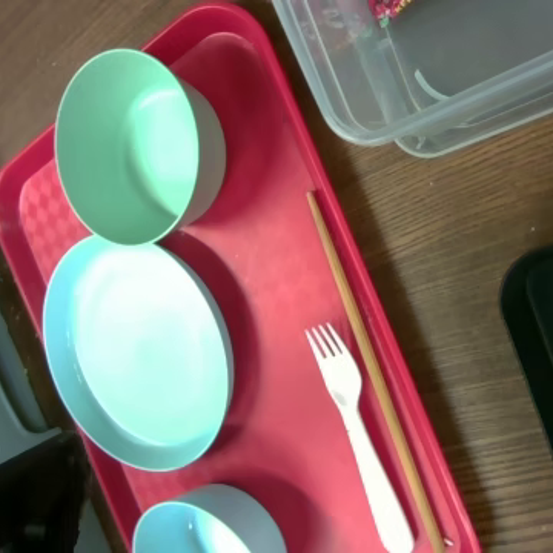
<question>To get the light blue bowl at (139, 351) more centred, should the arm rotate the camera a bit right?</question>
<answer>No.</answer>
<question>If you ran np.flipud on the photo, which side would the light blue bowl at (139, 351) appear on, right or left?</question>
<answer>Left.</answer>
